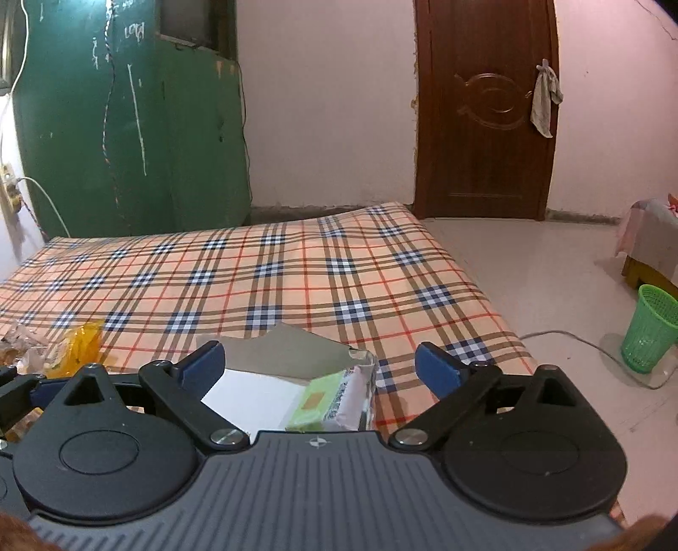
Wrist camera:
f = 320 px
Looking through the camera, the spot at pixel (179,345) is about 29.8 centimeters away.
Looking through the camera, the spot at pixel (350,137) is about 138.8 centimeters away.
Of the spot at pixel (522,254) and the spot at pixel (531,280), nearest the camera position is the spot at pixel (531,280).
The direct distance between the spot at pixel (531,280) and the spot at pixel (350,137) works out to 104.2 centimeters.
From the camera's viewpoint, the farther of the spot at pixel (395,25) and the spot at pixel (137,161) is the spot at pixel (395,25).
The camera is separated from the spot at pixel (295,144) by 139.2 centimeters.
